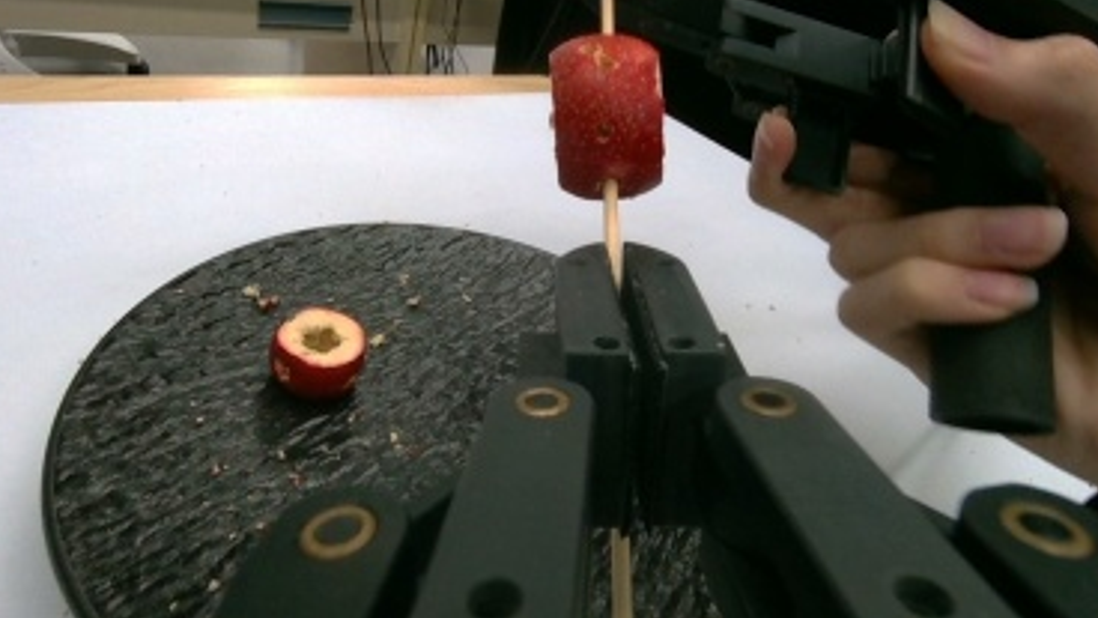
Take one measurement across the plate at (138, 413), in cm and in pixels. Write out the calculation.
Physical span ≈ 19.6 cm
Edges: (46, 531), (539, 251)
Span in the image = √((539 - 46)² + (531 - 251)²) = 567 px
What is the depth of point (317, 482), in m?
0.18
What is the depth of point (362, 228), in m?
0.28
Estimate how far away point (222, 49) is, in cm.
137.6
